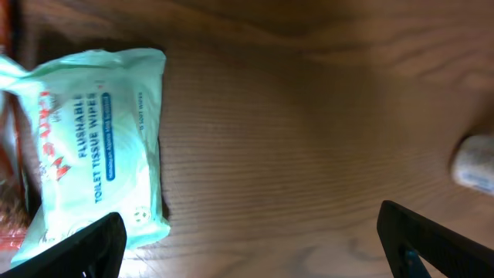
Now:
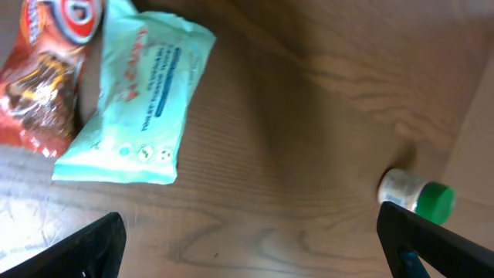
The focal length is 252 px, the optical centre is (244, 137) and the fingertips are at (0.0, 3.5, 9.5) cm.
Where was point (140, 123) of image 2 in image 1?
[90, 195]
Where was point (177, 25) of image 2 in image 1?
[102, 60]
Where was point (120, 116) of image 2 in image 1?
[57, 199]
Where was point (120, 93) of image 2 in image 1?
[45, 174]
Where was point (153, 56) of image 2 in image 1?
[72, 116]
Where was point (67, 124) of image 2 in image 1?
[14, 215]
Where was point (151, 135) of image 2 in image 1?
[112, 202]
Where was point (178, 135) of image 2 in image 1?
[149, 189]
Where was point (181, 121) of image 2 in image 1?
[147, 174]
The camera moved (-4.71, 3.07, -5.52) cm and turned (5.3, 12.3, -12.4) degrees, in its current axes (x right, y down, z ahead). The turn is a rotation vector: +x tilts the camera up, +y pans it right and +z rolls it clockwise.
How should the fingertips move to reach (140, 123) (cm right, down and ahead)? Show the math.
In image 1: (90, 195)
Lens distortion: small
With the camera's turn undone = (90, 195) rotated by (-5.3, -12.3, 12.4) degrees = (-16, 185)
Disparity in x = -16 - 140 = -156 px
Pixels from centre = -16 - 244 = -260 px
Depth = (focal length * move right - pixels from centre * move ahead) / disparity = (252 * (-4.71) - (-260) * (-5.52)) / (-156) = (-1186.92 - 1435.2) / (-156) = -2622.12 / (-156) = 16.8 cm
Right of the camera = (x - centre x) * depth / focal length = (140 - 244) * 16.8 / 252 = -6.9 cm
Down from the camera = (y - centre y) * depth / focal length = (123 - 137) * 16.8 / 252 = -0.9 cm
Offset = (right, down, depth) - fingertips = (-6.9, -0.9, 16.8) - (0.0, 3.5, 9.5) = (-6.9, -4.4, 7.3) cm
Between the fingers? no
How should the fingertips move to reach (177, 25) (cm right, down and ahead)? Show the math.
In image 1: (102, 60)
Lens distortion: small
With the camera's turn undone = (102, 60) rotated by (-5.3, -12.3, 12.4) degrees = (48, 37)
Disparity in x = 48 - 177 = -129 px
Pixels from centre = 48 - 244 = -196 px
Depth = (focal length * move right - pixels from centre * move ahead) / disparity = (252 * (-4.71) - (-196) * (-5.52)) / (-129) = (-1186.92 - 1081.92) / (-129) = -2268.84 / (-129) = 17.6 cm
Right of the camera = (x - centre x) * depth / focal length = (177 - 244) * 17.6 / 252 = -4.7 cm
Down from the camera = (y - centre y) * depth / focal length = (25 - 137) * 17.6 / 252 = -7.8 cm
Offset = (right, down, depth) - fingertips = (-4.7, -7.8, 17.6) - (0.0, 3.5, 9.5) = (-4.7, -11.3, 8.1) cm
Between the fingers? no
